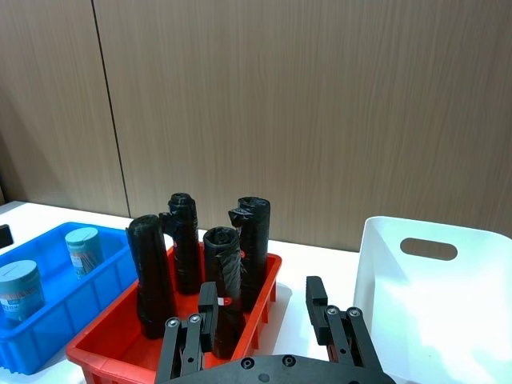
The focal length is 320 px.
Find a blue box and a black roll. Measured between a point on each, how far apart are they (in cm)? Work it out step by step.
Blue box: at (75, 300), depth ≈ 41.3 cm
Black roll: at (155, 300), depth ≈ 39.4 cm
Difference in the image plane ≈ 11.2 cm
Depth difference = 41.3 - 39.4 = 1.9 cm
Distance = √(difference in the image plane² + depth difference²) = √(11.2² + 1.9²) = 11.4 cm
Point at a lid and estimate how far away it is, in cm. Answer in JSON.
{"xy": [17, 274], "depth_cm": 41.3}
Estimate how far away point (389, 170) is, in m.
0.547
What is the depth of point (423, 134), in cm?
51.1
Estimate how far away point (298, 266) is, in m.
0.580
